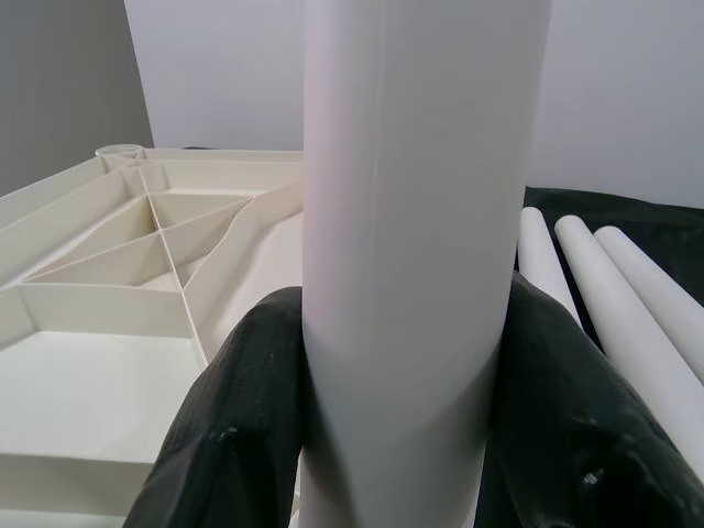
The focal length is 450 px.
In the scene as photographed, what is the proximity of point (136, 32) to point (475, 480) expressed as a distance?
0.793 metres

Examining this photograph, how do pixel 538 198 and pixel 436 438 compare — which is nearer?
pixel 436 438

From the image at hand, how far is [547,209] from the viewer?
464 millimetres

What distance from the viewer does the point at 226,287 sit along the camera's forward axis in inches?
11.43

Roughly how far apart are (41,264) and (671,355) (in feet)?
1.329

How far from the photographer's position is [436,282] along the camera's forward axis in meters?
0.061

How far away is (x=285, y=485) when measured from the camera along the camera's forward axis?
61mm

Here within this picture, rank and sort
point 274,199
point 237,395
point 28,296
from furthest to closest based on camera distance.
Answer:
point 274,199 → point 28,296 → point 237,395

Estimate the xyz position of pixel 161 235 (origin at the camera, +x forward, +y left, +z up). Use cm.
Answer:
(31.2, 13.5, 1.6)

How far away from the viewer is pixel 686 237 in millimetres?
416

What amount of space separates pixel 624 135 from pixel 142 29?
2.226 feet

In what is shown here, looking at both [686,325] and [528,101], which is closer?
[528,101]

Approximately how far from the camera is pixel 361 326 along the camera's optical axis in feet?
0.206

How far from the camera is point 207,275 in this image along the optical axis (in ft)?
0.905

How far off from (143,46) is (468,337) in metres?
0.782

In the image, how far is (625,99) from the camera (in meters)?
0.475

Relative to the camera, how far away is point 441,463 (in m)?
0.072

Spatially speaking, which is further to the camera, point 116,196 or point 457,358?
point 116,196

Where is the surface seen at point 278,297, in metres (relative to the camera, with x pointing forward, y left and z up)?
(0.079, 0.013, -0.007)

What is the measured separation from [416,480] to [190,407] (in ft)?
0.123

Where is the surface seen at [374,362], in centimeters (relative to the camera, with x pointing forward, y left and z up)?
(6.4, -0.3, -1.5)

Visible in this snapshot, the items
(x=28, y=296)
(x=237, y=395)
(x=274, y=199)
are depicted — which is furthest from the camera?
(x=274, y=199)

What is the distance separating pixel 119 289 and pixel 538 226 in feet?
1.080
